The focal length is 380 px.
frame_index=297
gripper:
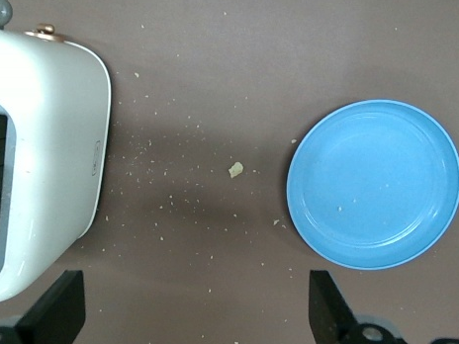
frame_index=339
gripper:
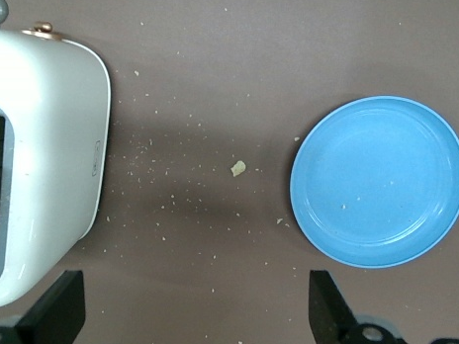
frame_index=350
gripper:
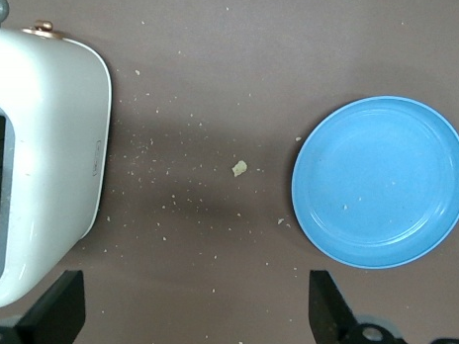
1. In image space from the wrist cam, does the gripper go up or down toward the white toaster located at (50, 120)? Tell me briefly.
Up, as the camera sees it.
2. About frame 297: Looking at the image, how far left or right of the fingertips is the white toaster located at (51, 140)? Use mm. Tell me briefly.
Something like 122mm to the left.
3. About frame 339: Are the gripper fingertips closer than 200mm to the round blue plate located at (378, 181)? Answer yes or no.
no
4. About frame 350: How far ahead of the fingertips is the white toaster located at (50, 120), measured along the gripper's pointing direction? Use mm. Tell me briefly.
125mm from the fingertips.
